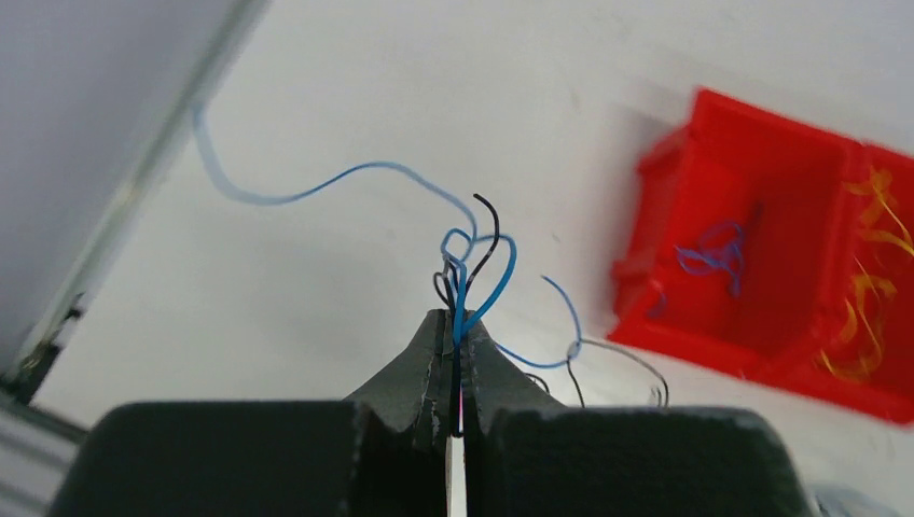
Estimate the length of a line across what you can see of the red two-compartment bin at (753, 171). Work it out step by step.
Actual span ≈ 18.6 cm
Edges: (751, 379), (822, 130)
Span in the image = √((822 − 751)² + (379 − 130)²) = 259 px
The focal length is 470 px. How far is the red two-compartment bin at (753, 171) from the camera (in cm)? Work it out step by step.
Distance from the camera = focal length × actual span / span in the image = 470 × 18.6 / 259 = 33.8 cm
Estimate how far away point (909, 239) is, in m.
0.368
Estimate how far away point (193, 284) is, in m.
0.352
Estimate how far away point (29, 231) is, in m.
0.338
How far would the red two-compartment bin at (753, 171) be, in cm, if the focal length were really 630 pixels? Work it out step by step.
Distance from the camera = focal length × actual span / span in the image = 630 × 18.6 / 259 = 45.2 cm
